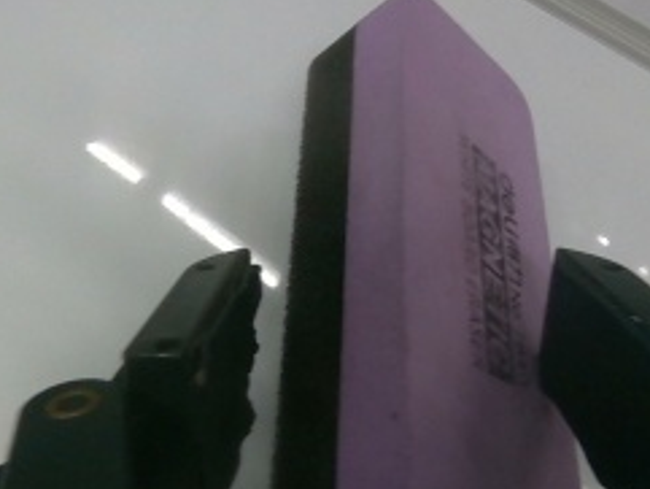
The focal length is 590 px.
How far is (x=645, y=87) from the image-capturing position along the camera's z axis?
7.35 inches

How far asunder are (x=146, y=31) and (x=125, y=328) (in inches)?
3.52

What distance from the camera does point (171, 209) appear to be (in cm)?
14.4

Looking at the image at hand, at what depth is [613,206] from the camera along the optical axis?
0.532 ft

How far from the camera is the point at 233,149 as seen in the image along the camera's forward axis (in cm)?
15.4

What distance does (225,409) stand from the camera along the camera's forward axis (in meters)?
0.075

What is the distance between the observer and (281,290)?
0.452ft

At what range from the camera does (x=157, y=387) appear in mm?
67

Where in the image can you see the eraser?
(432, 198)

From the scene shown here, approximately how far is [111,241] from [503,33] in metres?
0.137

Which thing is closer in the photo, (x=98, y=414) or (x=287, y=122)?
(x=98, y=414)

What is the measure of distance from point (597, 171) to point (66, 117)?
146mm

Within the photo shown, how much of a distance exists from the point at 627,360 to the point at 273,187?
99mm

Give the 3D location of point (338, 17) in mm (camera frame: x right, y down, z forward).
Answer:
(4, -70, 183)

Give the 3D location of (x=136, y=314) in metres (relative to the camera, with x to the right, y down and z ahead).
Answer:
(-0.041, 0.016, 0.130)

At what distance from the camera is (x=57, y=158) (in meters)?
0.146

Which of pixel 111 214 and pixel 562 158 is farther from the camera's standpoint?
pixel 562 158

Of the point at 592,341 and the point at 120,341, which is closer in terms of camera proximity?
the point at 592,341
